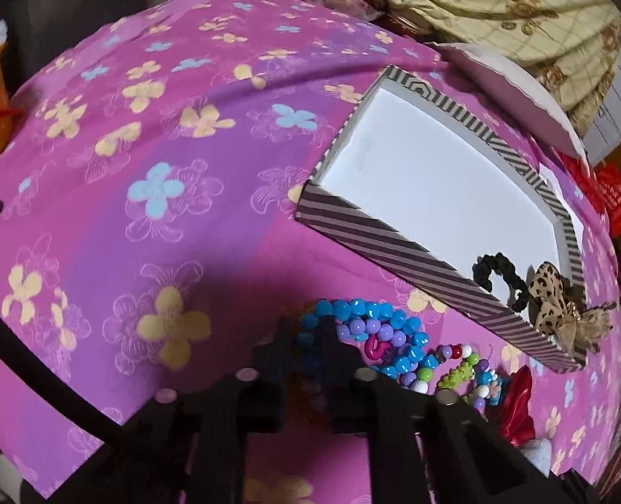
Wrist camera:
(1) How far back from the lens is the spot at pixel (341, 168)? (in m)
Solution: 0.186 meters
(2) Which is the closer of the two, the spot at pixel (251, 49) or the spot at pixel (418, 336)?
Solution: the spot at pixel (418, 336)
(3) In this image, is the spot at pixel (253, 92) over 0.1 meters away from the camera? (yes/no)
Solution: yes
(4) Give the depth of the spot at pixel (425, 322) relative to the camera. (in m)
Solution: 0.156 meters
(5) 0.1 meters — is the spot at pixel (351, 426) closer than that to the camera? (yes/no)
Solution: yes
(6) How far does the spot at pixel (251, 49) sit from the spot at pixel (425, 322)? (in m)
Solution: 0.344 meters
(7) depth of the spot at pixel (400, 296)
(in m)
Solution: 0.158 meters
